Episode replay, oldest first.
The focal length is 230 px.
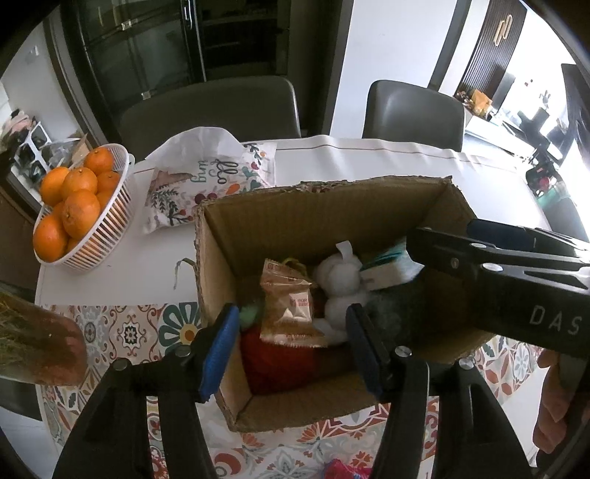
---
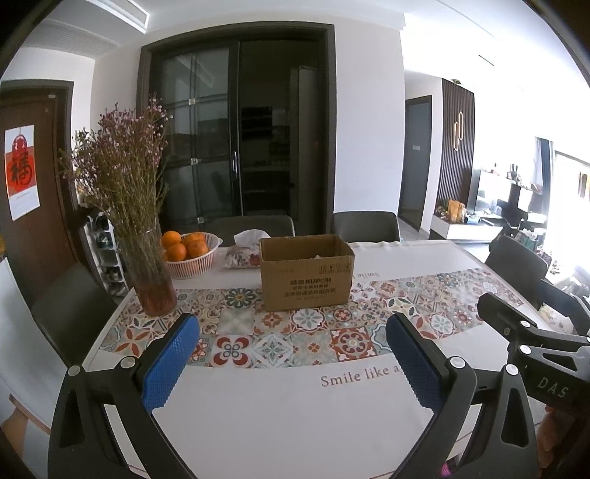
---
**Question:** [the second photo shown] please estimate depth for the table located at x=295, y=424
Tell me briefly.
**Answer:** The table located at x=295, y=424 sits about 31.4 centimetres away.

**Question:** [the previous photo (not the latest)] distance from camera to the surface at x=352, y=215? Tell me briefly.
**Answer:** The surface at x=352, y=215 sits about 20.0 centimetres away.

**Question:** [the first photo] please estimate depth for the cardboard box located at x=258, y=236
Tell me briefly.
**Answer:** Approximately 19.8 centimetres.

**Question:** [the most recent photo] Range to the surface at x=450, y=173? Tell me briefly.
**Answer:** About 243.7 centimetres from the camera.

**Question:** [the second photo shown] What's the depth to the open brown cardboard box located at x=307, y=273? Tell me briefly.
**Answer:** 54.9 centimetres or so.

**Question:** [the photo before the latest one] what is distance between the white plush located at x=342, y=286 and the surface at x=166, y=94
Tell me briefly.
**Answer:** approx 45.1 centimetres

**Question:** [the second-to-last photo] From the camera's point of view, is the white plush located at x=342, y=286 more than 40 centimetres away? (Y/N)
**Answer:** N

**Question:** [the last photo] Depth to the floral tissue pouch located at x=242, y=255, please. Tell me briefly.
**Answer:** 78.2 centimetres from the camera.

